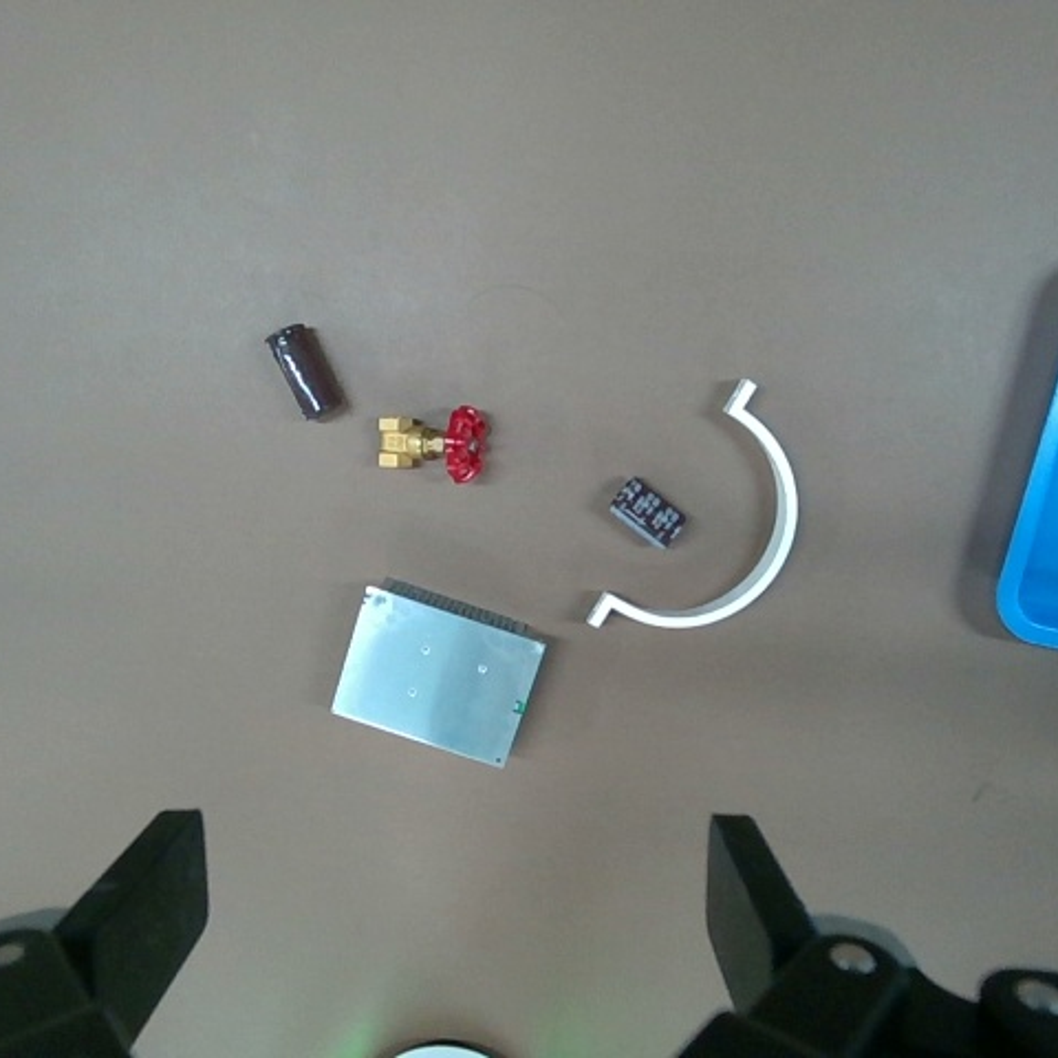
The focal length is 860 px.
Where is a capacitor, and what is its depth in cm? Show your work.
Position in the image: (309, 375)
Edges: (286, 329), (328, 414)
Span in pixels = √((328 − 286)² + (414 − 329)²) = 95 px
Physical span ≈ 6.3 cm
Distance = focal length × physical span / span in pixels = 860 × 6.3 / 95 = 57.0 cm
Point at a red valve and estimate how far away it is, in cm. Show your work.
Position in the image: (466, 441)
Edges: (459, 482), (471, 406)
Span in pixels = √((471 − 459)² + (482 − 406)²) = 77 px
Physical span ≈ 5.1 cm
Distance = focal length × physical span / span in pixels = 860 × 5.1 / 77 = 57.0 cm
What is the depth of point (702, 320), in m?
0.583
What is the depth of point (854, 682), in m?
0.621
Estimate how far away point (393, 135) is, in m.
0.573
